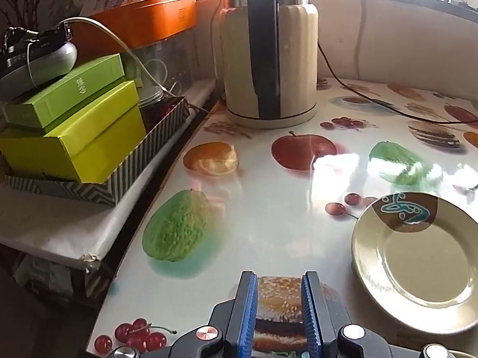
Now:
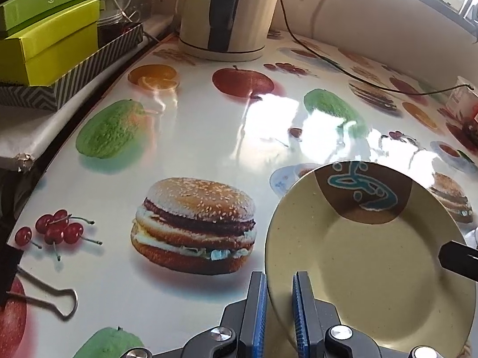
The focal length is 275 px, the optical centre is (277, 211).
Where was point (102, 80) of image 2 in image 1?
[158, 163]
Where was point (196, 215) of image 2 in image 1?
[281, 317]
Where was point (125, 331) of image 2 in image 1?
out of view
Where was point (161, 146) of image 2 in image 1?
[233, 242]
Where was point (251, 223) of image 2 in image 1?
hidden
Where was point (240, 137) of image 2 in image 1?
[312, 217]
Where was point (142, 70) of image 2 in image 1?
[197, 151]
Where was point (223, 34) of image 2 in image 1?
[272, 100]
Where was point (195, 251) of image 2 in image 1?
[285, 355]
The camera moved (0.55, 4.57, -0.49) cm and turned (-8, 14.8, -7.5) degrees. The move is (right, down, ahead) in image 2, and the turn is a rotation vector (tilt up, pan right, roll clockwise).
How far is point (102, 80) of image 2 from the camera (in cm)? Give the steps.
In image 1: (158, 163)
Lens distortion: too large to triangulate
Estimated depth ≈ 29.2 cm
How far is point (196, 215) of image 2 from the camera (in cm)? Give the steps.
In image 1: (281, 317)
Lens distortion: too large to triangulate
Estimated depth ≈ 20.3 cm
